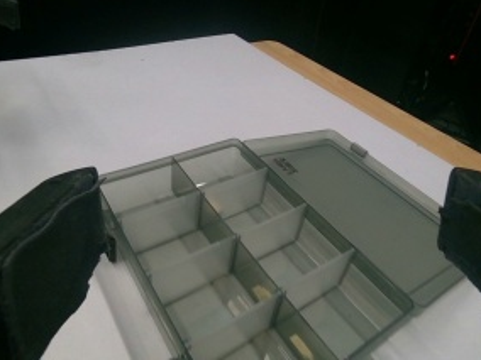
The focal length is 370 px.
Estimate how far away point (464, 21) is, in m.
1.70
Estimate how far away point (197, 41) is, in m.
0.64
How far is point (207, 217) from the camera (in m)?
0.28
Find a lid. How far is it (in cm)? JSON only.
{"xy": [376, 208], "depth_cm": 34.0}
